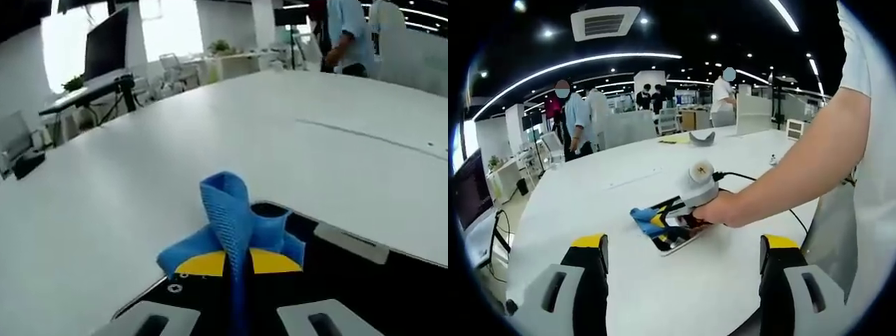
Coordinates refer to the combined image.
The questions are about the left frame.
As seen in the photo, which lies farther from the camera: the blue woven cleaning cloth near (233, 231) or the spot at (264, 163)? spot at (264, 163)
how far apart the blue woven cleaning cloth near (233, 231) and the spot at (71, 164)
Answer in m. 0.35
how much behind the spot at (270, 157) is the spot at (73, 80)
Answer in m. 1.63
